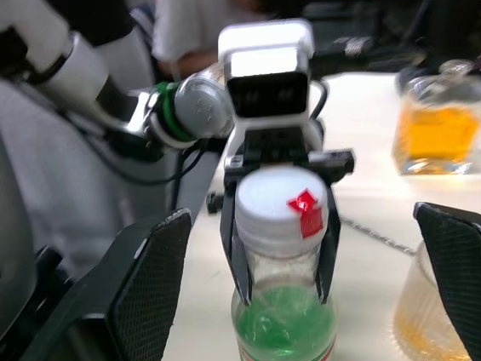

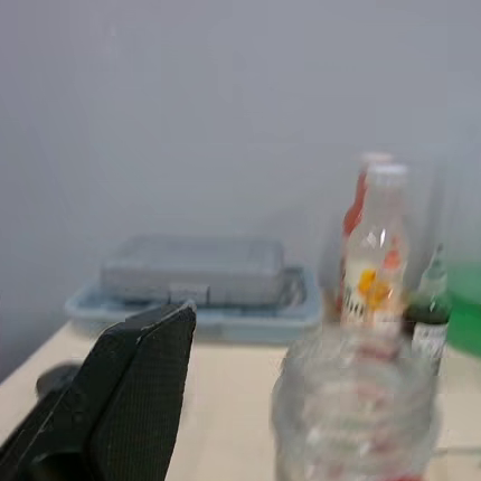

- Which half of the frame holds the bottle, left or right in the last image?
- Right.
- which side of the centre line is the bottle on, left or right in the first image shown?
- Right.
